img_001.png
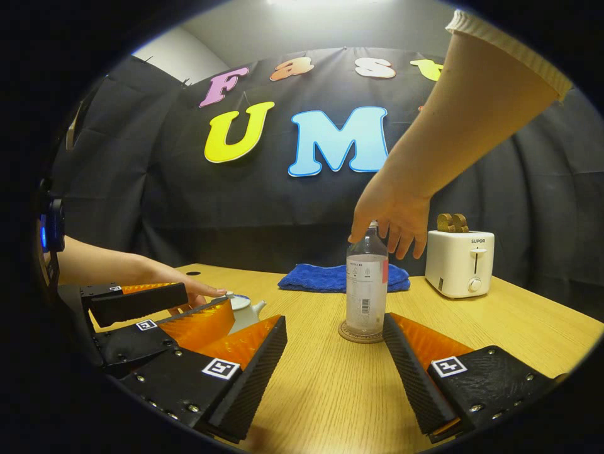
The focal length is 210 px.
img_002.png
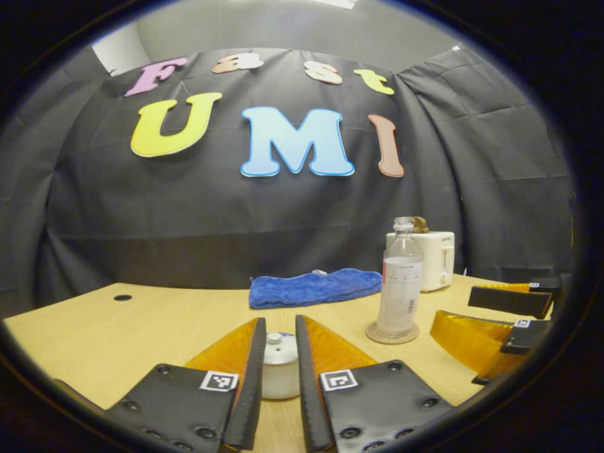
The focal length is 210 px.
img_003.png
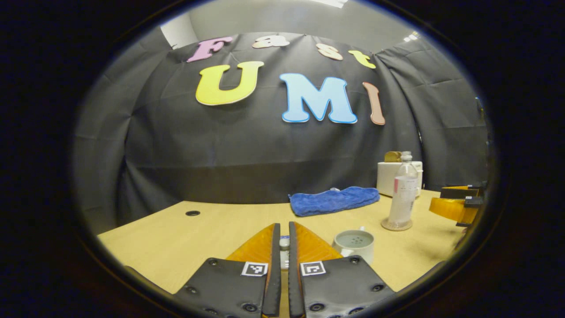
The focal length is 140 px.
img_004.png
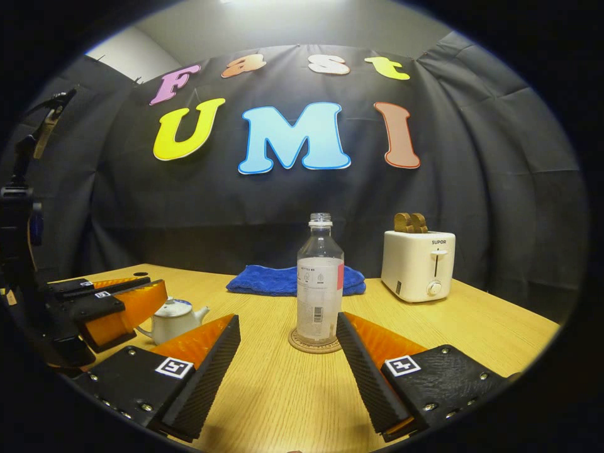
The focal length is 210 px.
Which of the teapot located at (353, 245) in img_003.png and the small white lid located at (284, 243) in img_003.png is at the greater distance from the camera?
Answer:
teapot
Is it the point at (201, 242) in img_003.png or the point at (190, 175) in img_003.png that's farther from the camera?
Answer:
point at (190, 175) in img_003.png
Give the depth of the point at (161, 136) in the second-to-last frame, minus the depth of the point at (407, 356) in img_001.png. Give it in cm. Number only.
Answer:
46
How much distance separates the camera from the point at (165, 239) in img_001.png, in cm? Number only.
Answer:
78
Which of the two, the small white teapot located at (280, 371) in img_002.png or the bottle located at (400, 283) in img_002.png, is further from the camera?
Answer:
bottle
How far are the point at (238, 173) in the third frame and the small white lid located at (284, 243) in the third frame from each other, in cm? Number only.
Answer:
54
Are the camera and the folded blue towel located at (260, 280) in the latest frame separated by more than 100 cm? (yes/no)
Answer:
No.
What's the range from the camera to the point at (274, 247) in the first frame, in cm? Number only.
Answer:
73
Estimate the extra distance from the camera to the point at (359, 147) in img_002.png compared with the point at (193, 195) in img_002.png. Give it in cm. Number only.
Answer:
15
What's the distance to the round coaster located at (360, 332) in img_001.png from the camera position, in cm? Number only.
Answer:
26
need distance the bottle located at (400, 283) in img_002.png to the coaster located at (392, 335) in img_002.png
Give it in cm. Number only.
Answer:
11
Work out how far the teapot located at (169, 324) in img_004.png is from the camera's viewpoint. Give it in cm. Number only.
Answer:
17
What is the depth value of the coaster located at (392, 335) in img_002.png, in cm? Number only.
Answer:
26
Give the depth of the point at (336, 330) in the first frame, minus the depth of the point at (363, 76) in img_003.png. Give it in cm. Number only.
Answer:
-38
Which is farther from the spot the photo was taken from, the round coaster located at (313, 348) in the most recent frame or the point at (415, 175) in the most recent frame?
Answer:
point at (415, 175) in the most recent frame
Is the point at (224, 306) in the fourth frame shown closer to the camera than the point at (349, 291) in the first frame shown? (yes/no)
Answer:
No.
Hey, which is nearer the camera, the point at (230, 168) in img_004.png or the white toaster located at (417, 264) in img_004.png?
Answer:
white toaster located at (417, 264) in img_004.png
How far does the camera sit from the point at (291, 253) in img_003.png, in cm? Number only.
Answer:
8
